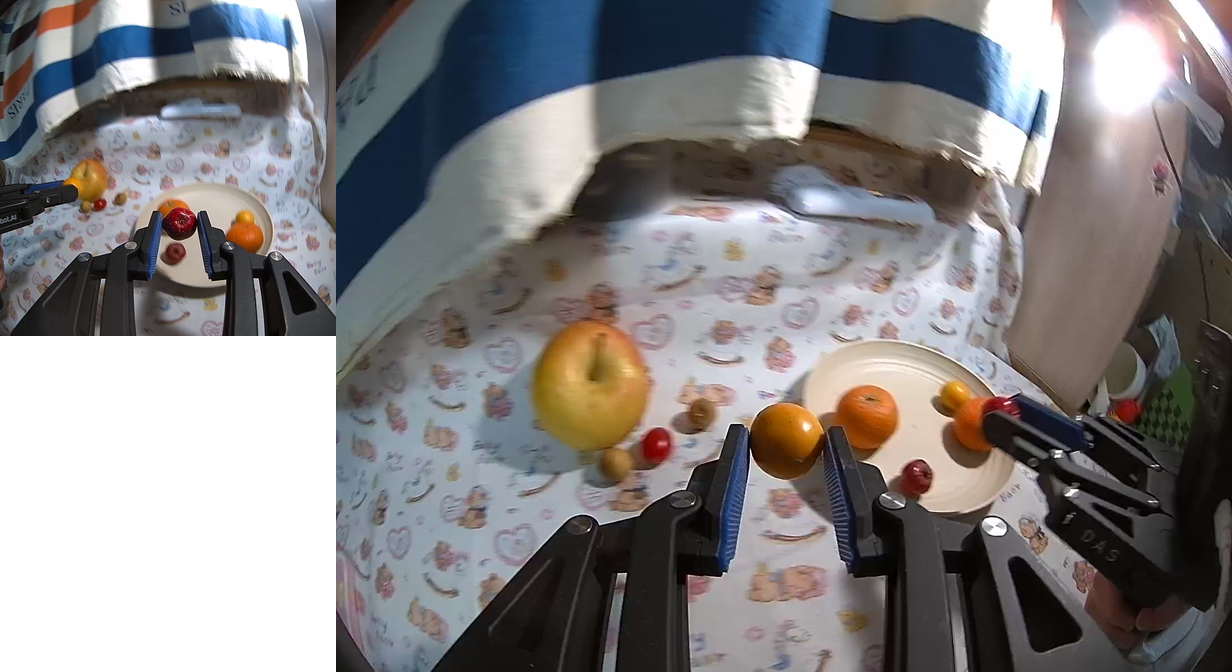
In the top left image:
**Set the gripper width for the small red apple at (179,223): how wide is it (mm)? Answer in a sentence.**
The small red apple at (179,223) is approximately 27 mm in width.

